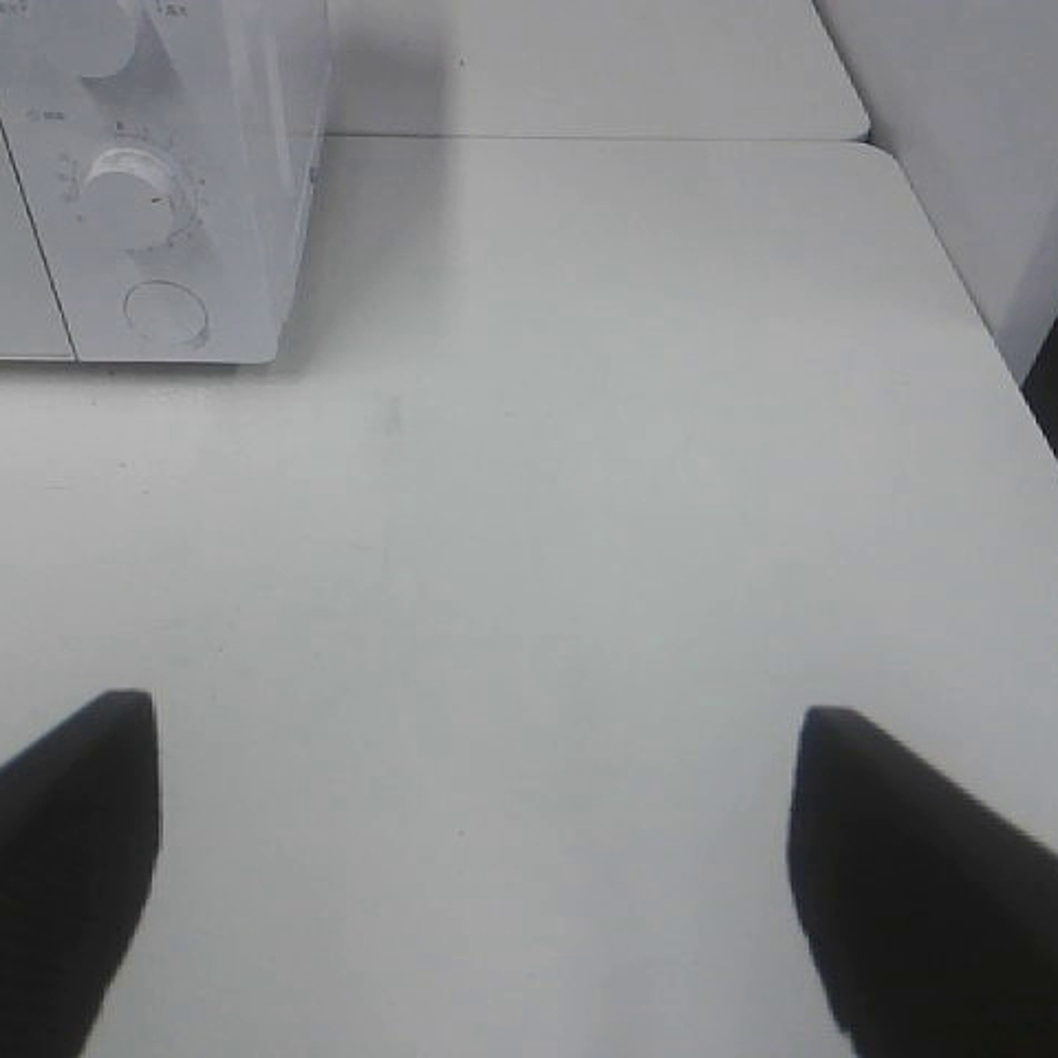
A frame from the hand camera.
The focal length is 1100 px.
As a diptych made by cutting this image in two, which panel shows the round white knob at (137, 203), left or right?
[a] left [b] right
[a] left
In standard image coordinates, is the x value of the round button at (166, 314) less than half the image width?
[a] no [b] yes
[b] yes
